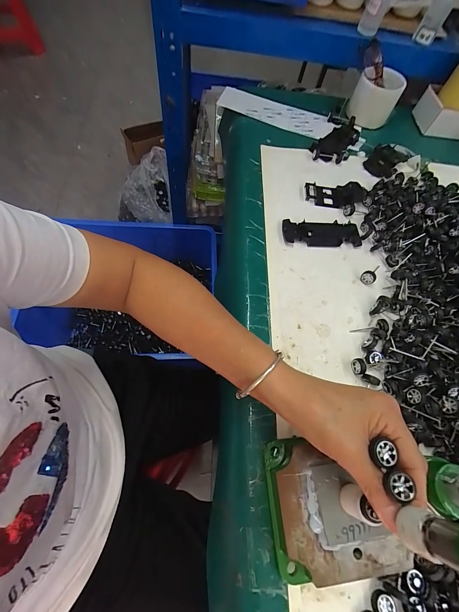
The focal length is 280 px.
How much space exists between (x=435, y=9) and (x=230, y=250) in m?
0.771

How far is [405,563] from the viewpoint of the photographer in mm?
245

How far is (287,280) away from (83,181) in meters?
1.707

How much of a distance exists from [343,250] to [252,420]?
0.949 ft

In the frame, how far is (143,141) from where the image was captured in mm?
1253

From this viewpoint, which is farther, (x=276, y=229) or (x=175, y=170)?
(x=175, y=170)

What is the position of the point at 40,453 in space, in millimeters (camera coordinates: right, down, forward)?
(-163, 127, 238)

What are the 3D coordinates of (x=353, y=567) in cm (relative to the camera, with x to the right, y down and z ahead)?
(10.8, 22.9, 24.2)

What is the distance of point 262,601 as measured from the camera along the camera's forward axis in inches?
9.76

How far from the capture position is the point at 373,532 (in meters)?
0.246

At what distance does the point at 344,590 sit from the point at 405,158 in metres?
0.667

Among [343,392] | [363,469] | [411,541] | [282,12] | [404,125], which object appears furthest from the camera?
[404,125]

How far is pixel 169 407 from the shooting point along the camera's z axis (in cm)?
53.6

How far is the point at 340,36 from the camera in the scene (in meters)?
0.521

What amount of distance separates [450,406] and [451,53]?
2.343 ft

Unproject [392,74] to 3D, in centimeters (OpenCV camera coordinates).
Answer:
(29.8, -42.3, 50.5)

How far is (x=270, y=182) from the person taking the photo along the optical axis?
0.471 meters

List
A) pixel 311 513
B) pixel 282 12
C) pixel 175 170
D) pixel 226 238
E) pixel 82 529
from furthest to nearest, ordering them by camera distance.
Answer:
pixel 226 238 > pixel 175 170 > pixel 282 12 > pixel 82 529 > pixel 311 513

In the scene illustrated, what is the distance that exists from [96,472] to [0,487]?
0.169 metres

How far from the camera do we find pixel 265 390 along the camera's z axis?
0.238m

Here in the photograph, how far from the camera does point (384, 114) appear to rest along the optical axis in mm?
560

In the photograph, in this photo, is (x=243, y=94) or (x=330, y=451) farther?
(x=243, y=94)

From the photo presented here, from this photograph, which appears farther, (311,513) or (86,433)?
(86,433)
